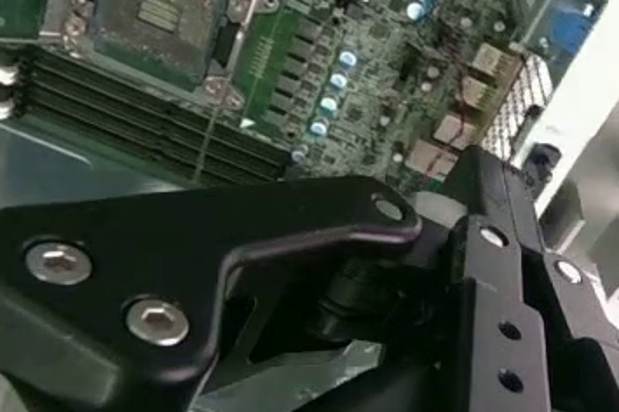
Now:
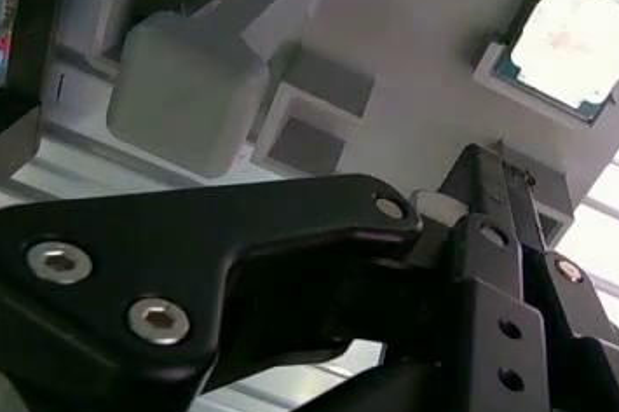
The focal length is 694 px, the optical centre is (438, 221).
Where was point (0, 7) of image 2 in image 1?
hidden
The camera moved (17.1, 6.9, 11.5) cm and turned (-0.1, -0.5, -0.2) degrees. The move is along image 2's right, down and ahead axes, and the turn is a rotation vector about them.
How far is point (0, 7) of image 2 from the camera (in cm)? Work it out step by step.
Same point in image 1: hidden, so can't triangulate
Depth ≈ 25.7 cm
